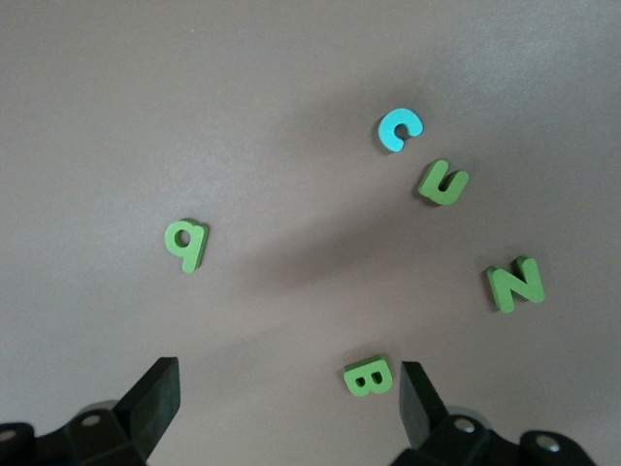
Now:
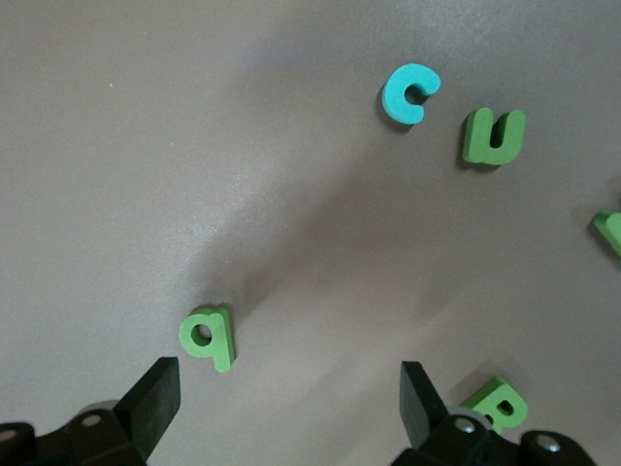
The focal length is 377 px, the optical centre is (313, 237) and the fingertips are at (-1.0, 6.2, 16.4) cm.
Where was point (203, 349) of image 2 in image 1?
[179, 250]
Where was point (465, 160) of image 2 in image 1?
[418, 191]
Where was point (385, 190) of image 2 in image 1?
[356, 190]
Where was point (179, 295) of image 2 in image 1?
[176, 203]
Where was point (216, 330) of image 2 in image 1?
[194, 239]
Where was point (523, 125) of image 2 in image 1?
[465, 183]
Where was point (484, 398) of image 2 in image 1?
[362, 365]
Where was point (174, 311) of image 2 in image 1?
[168, 213]
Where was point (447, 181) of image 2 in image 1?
[401, 201]
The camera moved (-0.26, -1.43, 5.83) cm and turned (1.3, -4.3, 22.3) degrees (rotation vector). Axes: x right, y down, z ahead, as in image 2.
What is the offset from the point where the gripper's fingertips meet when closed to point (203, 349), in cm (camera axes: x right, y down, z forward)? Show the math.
Same point in image 1: (179, 250)
Lens distortion: small
With the camera's turn undone = (179, 250) rotated by (-1.3, 4.3, -22.3) degrees = (225, 302)
Disparity in y = 302 − 349 = -47 px
Pixels from centre = 302 − 237 = 65 px
Depth = (focal length × move down − pixels from centre × move ahead) / disparity = (377 × (-1.43) − 65 × 5.83) / (-47) = (-539.11 − 378.95) / (-47) = -918.06 / (-47) = 19.5 cm
Right of the camera = (x − centre x) × depth / focal length = (203 − 313) × 19.5 / 377 = -5.7 cm
Down from the camera = (y − centre y) × depth / focal length = (349 − 237) × 19.5 / 377 = 5.8 cm
From the fingertips = (right, down, depth) − fingertips = (-5.7, 5.8, 19.5) − (-1.0, 6.2, 16.4) = (-4.7, -0.4, 3.1) cm
Between the fingers? no
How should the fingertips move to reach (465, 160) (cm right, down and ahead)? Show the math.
Same point in image 1: (418, 191)
Lens distortion: small
With the camera's turn undone = (418, 191) rotated by (-1.3, 4.3, -22.3) degrees = (424, 156)
Disparity in x = 424 − 465 = -41 px
Pixels from centre = 424 − 313 = 111 px
Depth = (focal length × move right − pixels from centre × move ahead) / disparity = (377 × (-0.26) − 111 × 5.83) / (-41) = (-98.02 − 647.13) / (-41) = -745.15 / (-41) = 18.2 cm
Right of the camera = (x − centre x) × depth / focal length = (465 − 313) × 18.2 / 377 = 7.3 cm
Down from the camera = (y − centre y) × depth / focal length = (160 − 237) × 18.2 / 377 = -3.7 cm
From the fingertips = (right, down, depth) − fingertips = (7.3, -3.7, 18.2) − (-1.0, 6.2, 16.4) = (8.3, -9.9, 1.8) cm
Between the fingers? no
